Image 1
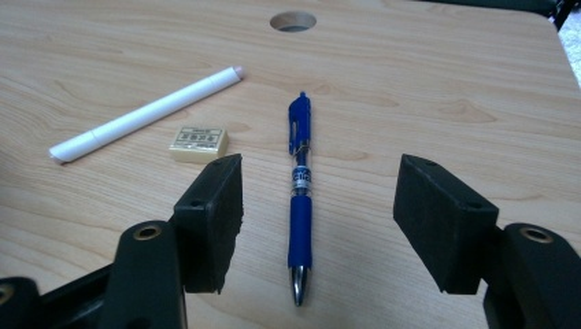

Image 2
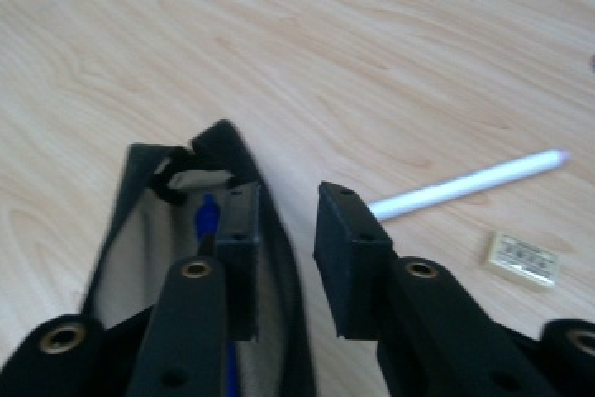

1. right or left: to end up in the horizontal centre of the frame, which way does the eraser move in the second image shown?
Left
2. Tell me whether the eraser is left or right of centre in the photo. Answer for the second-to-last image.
Left
